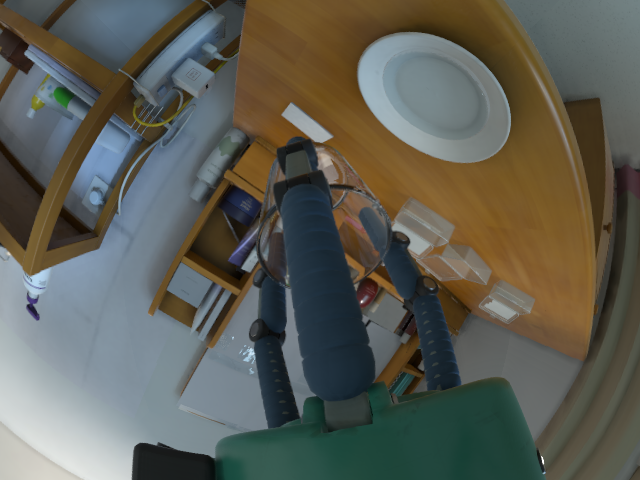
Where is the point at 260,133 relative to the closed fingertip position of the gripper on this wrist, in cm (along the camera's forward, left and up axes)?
(27.6, 11.3, 18.6)

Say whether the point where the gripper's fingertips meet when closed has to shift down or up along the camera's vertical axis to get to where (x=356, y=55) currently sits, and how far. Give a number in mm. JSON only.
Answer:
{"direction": "up", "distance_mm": 122}

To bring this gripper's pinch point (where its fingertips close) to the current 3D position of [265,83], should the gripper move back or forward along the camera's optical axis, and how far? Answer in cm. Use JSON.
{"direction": "forward", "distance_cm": 9.1}

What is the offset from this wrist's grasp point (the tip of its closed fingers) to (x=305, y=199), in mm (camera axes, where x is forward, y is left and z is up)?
(-103, 2, -8)

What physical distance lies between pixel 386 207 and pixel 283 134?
217mm

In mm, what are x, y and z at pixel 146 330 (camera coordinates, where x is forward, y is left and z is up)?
(538, 466, -243)

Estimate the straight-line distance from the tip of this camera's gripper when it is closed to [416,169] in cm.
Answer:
15.3

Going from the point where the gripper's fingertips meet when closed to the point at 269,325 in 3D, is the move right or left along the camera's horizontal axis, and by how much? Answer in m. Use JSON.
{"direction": "left", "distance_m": 0.026}

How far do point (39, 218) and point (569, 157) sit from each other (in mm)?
572

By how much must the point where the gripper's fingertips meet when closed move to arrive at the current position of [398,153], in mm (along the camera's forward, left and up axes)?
(81, -88, 75)

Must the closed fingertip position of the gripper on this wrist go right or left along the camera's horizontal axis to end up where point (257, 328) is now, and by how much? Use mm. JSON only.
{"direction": "left", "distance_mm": 33}

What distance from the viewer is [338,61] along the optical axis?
0.569 feet

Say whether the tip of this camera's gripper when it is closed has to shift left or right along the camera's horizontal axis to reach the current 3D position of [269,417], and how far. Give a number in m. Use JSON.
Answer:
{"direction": "left", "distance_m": 0.021}

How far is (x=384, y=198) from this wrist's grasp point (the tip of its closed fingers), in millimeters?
254

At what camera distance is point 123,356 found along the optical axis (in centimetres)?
51.5

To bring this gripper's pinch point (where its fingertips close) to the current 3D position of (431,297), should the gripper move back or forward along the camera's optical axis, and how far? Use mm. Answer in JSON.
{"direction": "back", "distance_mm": 51}

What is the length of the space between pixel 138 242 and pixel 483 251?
0.72 meters

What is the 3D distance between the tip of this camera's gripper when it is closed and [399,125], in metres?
0.10

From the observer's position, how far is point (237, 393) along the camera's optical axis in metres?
0.60

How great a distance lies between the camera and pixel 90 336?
47.2 centimetres
